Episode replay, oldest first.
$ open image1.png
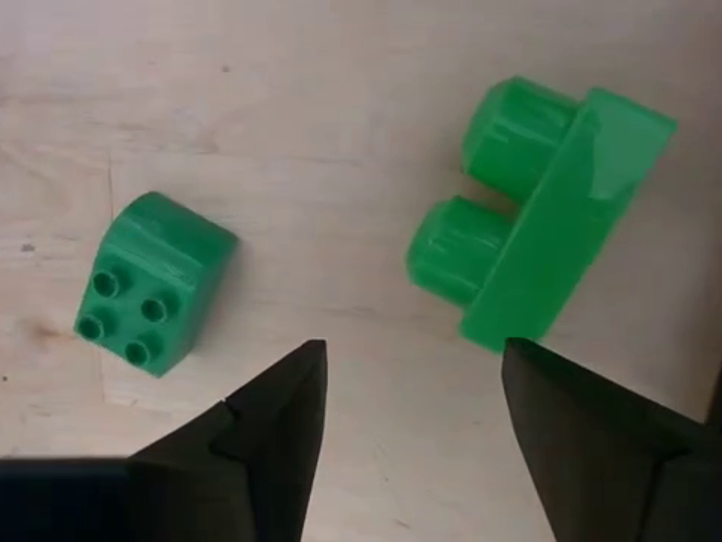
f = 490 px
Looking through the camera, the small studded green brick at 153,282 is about 0.149 metres away.
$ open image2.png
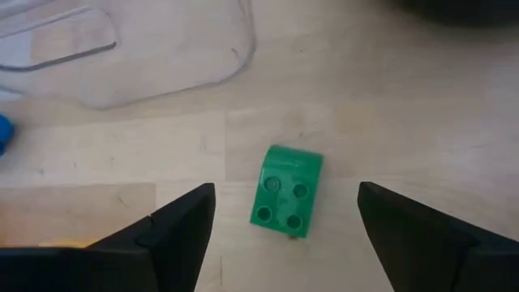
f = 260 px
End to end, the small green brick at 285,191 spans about 0.048 metres.
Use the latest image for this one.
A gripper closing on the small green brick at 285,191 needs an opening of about 0.033 metres.
